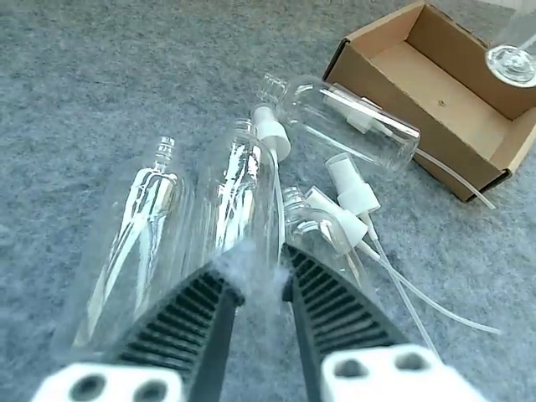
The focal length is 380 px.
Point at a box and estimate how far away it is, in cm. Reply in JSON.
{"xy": [394, 64], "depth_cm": 36.6}
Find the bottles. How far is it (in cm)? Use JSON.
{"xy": [236, 188], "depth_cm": 18.9}
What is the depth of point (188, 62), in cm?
28.1
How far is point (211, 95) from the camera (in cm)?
26.9
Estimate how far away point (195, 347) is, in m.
0.089
